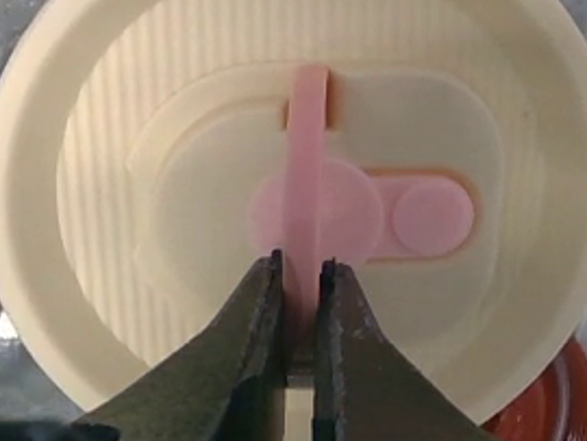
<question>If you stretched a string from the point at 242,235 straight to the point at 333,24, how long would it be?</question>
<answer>around 1.6 inches</answer>
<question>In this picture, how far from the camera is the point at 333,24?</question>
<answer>around 5.6 inches</answer>
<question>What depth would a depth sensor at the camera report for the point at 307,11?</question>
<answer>around 5.6 inches</answer>
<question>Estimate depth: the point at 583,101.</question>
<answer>around 5.9 inches</answer>
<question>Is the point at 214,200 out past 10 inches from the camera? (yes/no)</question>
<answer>no</answer>
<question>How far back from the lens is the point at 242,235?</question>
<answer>around 6.0 inches</answer>
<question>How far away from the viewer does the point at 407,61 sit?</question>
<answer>around 5.8 inches</answer>
